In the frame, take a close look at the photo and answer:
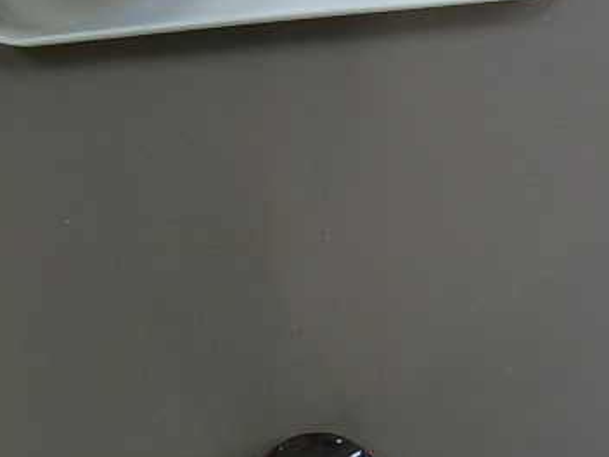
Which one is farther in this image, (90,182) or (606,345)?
(90,182)

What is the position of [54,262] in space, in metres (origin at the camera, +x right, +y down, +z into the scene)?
(-0.122, 0.017, 0.405)

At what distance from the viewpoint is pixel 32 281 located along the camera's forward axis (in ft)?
1.334

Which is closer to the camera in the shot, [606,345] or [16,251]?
[606,345]

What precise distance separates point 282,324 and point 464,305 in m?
0.087

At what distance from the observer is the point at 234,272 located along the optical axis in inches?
15.40

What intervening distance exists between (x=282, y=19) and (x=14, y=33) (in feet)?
0.434

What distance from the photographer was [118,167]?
40.2 centimetres

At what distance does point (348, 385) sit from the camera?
38.1 centimetres

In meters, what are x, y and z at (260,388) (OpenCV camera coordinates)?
(-0.021, 0.077, 0.387)

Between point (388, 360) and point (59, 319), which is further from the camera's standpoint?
point (59, 319)

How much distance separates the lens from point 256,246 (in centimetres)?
39.0

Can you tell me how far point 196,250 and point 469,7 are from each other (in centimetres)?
17.6

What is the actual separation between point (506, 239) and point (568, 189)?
0.038 m

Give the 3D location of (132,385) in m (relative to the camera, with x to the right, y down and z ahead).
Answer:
(-0.083, 0.076, 0.397)

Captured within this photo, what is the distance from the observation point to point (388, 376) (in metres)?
0.378

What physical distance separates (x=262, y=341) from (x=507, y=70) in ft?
0.575

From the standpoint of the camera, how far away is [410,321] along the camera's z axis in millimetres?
377

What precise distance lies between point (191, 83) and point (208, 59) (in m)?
0.015

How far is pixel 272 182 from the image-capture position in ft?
1.279

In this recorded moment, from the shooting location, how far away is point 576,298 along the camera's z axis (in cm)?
36.5
